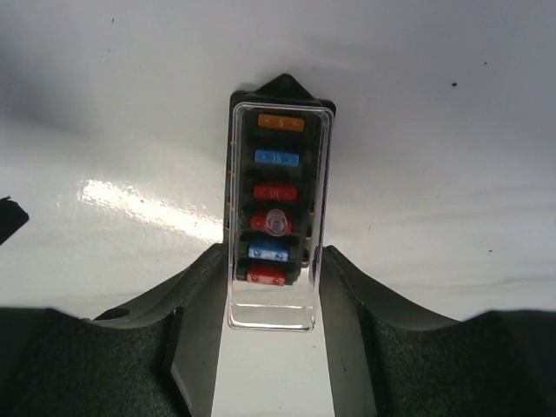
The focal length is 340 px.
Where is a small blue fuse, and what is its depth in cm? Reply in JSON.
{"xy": [263, 155], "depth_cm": 14.3}
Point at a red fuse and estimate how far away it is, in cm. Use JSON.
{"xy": [259, 274], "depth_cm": 15.8}
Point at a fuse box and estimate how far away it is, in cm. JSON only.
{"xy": [281, 126], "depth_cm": 14.3}
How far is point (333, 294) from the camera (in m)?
0.115
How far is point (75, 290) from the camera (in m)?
0.221
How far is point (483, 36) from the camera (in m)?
0.159
